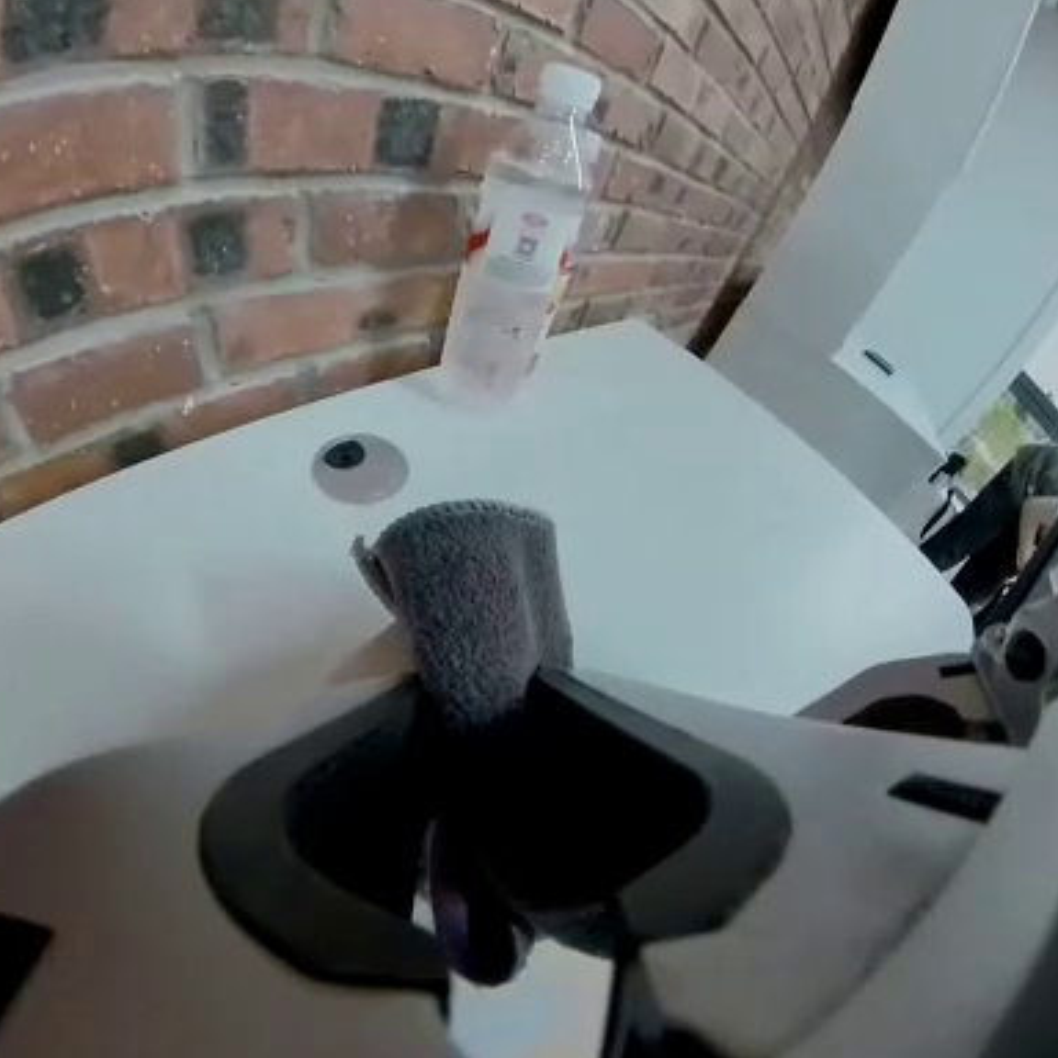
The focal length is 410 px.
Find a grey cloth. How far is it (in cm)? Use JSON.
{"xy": [464, 571], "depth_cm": 9.5}
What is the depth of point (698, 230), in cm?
58.2
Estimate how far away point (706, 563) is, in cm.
27.6
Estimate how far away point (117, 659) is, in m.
0.143
